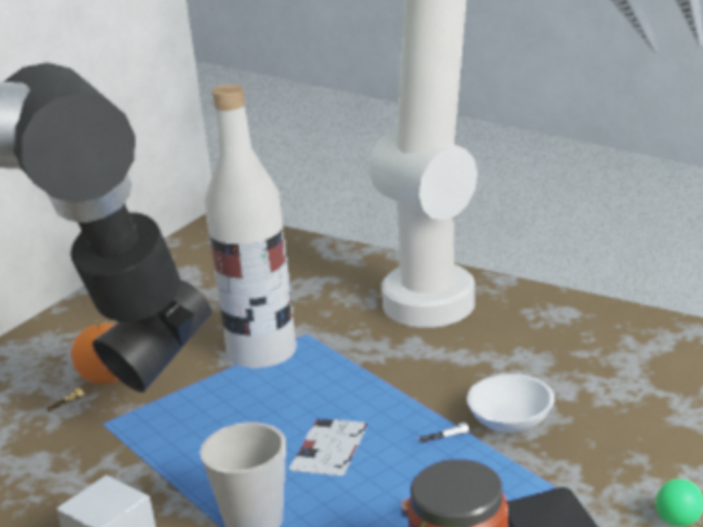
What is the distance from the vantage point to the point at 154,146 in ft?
5.037

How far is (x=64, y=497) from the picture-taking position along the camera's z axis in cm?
109.3

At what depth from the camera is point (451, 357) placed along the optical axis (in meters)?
1.257

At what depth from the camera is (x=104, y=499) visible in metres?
0.998

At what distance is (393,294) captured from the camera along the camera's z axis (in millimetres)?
1322

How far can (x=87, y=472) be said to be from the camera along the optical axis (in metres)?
1.125

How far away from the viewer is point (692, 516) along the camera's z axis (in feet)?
3.135

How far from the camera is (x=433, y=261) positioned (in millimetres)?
1300

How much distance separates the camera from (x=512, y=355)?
49.21 inches
